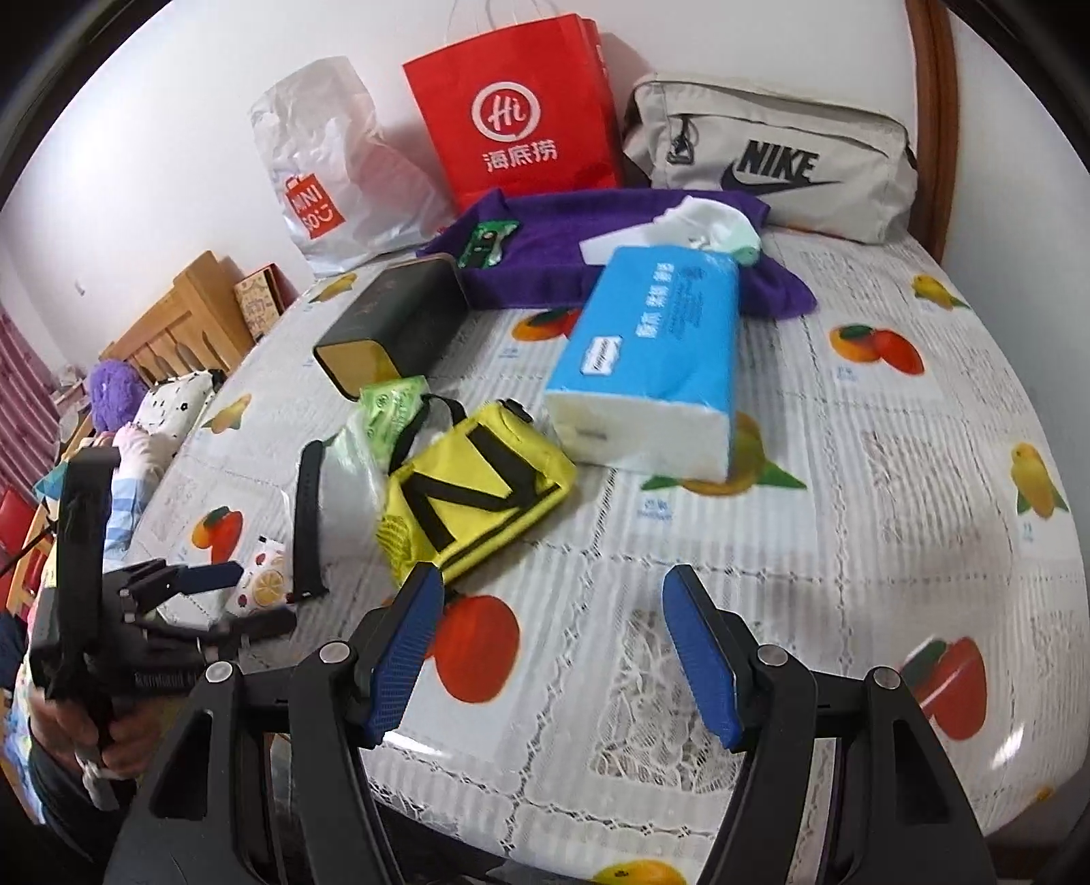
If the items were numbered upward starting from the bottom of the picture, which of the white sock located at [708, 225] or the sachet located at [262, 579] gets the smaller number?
The sachet
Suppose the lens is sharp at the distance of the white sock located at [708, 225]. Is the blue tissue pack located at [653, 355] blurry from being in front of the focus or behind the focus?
In front of the focus
